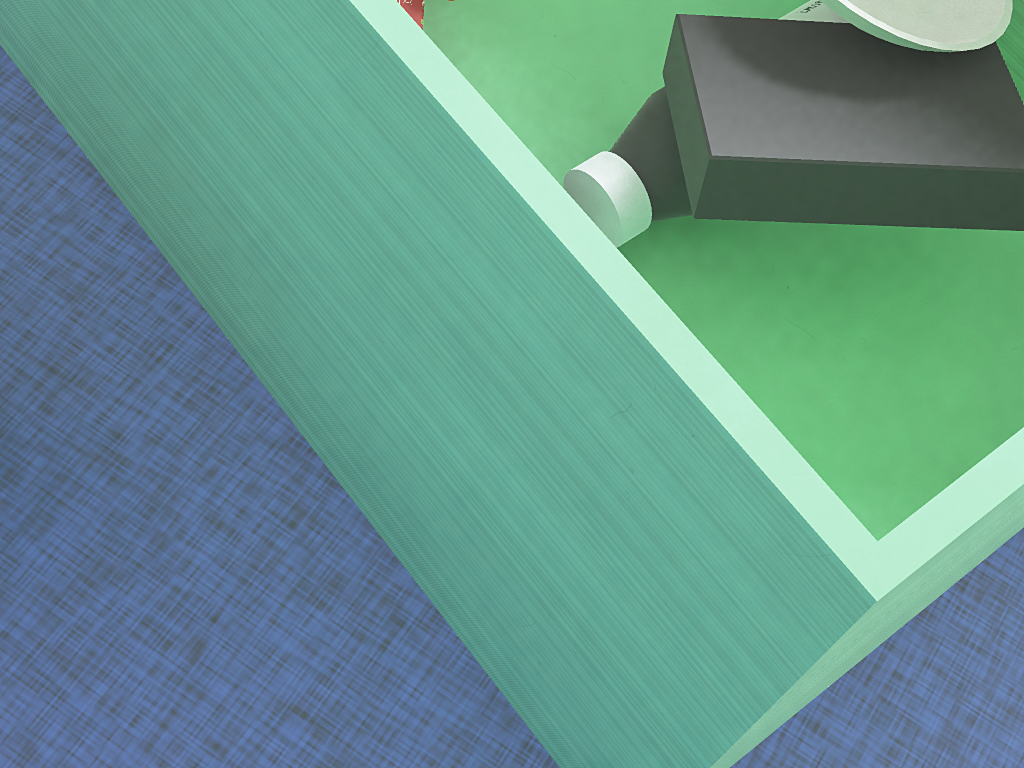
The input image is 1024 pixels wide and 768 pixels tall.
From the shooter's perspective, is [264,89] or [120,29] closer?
[264,89]

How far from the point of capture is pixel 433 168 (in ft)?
1.046

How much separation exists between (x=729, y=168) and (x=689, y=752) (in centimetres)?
17.8

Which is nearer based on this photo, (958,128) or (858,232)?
(958,128)

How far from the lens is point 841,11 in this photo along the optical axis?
48.7 centimetres

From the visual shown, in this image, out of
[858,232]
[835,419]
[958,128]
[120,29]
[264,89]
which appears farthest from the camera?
[858,232]

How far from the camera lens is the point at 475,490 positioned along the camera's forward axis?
400 millimetres

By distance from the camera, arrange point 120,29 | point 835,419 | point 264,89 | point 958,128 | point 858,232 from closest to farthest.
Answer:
point 264,89, point 120,29, point 958,128, point 835,419, point 858,232

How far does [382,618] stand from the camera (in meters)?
0.483

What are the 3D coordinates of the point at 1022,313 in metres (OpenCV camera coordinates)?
(0.180, -0.025, 0.560)

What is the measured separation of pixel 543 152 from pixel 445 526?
17.9cm

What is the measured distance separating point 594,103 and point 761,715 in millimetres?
302

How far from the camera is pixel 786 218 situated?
48.5 centimetres

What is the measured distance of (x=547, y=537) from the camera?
0.376 m

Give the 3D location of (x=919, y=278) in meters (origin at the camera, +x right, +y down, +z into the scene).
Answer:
(0.144, -0.037, 0.561)

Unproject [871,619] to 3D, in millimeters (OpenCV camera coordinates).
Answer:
(70, 46, 308)

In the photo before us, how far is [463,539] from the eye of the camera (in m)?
0.429

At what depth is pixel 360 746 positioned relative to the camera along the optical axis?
0.464m

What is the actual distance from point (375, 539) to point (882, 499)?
0.543ft

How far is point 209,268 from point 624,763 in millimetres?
197

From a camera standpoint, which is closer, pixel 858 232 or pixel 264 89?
pixel 264 89

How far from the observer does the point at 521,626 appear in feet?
1.404

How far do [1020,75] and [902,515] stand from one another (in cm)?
18.0
